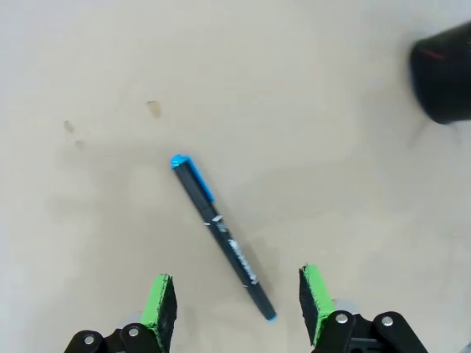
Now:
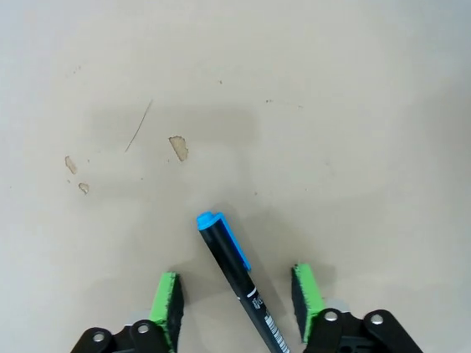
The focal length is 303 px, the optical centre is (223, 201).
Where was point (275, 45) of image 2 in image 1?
[224, 35]
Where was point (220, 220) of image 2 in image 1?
[189, 160]
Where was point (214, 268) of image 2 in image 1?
[184, 204]
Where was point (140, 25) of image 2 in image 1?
[125, 22]
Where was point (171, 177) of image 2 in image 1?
[148, 131]
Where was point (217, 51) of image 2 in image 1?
[182, 40]
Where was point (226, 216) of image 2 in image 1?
[192, 159]
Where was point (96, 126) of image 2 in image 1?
[90, 96]
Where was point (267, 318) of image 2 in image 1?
[231, 243]
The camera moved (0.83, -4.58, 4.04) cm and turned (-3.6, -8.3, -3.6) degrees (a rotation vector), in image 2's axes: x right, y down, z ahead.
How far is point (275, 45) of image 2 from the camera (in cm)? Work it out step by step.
In image 1: (224, 35)
Lens distortion: too large to triangulate
Estimated depth: about 13.0 cm
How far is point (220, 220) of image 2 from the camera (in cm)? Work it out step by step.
In image 1: (189, 160)
Lens distortion: small
With the camera's turn undone = (189, 160) rotated by (3.6, 8.3, 3.6) degrees = (236, 140)
Disparity in y = 140 - 220 = -80 px
Pixels from centre = 140 - 201 = -61 px
Depth = (focal length * move down - pixels from centre * move ahead) / disparity = (303 * (-4.58) - (-61) * 4.04) / (-80) = (-1387.74 - (-246.44)) / (-80) = -1141.3 / (-80) = 14.3 cm
